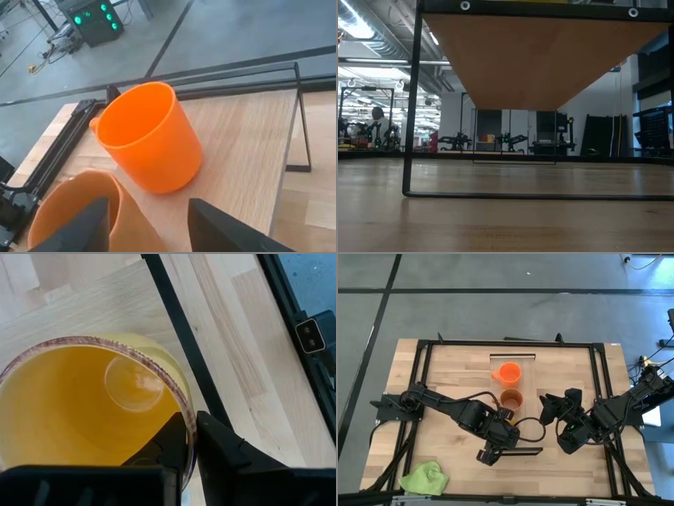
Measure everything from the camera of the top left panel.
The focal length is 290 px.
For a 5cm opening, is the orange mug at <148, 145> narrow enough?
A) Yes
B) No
B
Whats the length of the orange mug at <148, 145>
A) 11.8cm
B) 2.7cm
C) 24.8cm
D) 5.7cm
A
